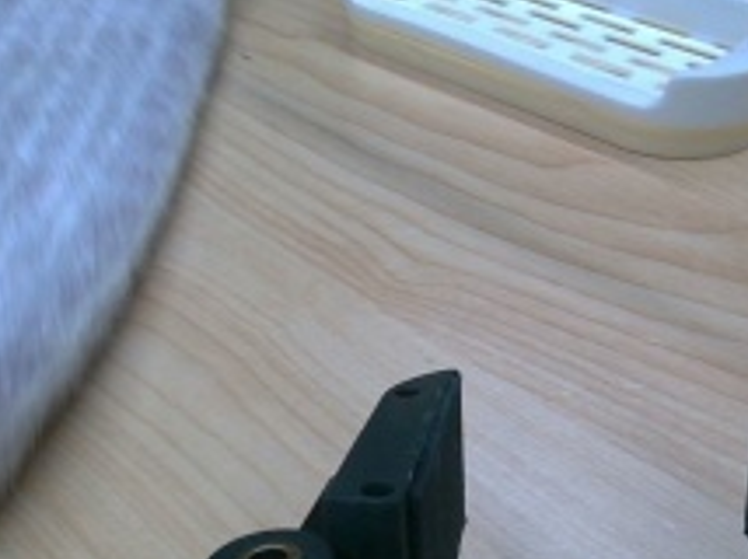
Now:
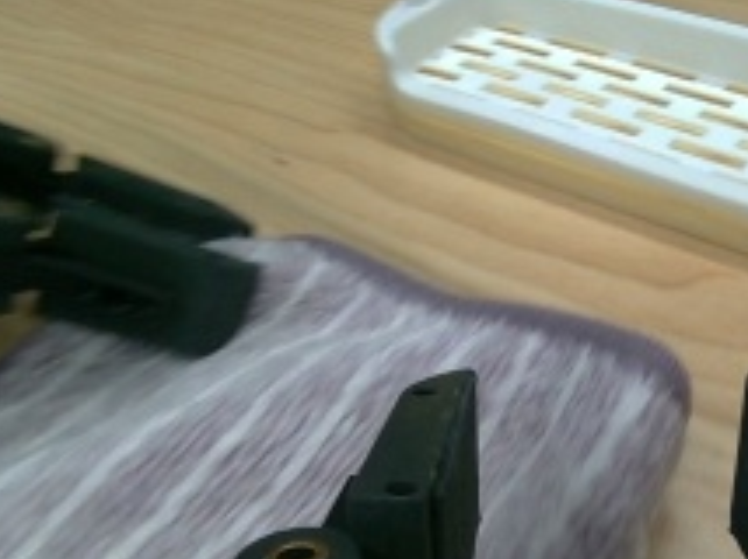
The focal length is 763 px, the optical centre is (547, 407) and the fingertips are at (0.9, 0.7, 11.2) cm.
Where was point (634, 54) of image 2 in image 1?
out of view
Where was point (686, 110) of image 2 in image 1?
[593, 33]
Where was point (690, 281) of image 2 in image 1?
[568, 164]
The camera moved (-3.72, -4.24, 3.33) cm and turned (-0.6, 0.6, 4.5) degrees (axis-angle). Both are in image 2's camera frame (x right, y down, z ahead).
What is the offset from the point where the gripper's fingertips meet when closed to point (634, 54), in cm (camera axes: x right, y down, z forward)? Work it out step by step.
Match in image 1: out of view, so can't triangulate
Estimated depth ~ 23.8 cm
Right of the camera = (x - centre x) * depth / focal length = (634 - 547) * 23.8 / 763 = 2.7 cm
Down from the camera = (y - centre y) * depth / focal length = (54 - 407) * 23.8 / 763 = -11.0 cm
Offset = (right, down, depth) - fingertips = (2.7, -11.0, 23.8) - (0.9, 0.7, 11.2) = (1.8, -11.7, 12.6) cm
If I closed now, would that point be between the fingertips? no
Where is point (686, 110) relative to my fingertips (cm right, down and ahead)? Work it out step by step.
Match in image 1: (593, 33)
Lens distortion: small
Corrected for the turn = (593, 33) rotated by (0.6, -0.6, -4.5) degrees = (555, 21)
Disparity in x = 555 - 686 = -131 px
Pixels from centre = 555 - 547 = 8 px
Depth = (focal length * move right - pixels from centre * move ahead) / disparity = (763 * (-3.72) - 8 * 3.33) / (-131) = (-2838.36 - 26.64) / (-131) = -2865 / (-131) = 21.9 cm
Right of the camera = (x - centre x) * depth / focal length = (686 - 547) * 21.9 / 763 = 4.0 cm
Down from the camera = (y - centre y) * depth / focal length = (110 - 407) * 21.9 / 763 = -8.5 cm
Offset = (right, down, depth) - fingertips = (4.0, -8.5, 21.9) - (0.9, 0.7, 11.2) = (3.1, -9.2, 10.7) cm
If I closed now, would that point be between the fingertips? no
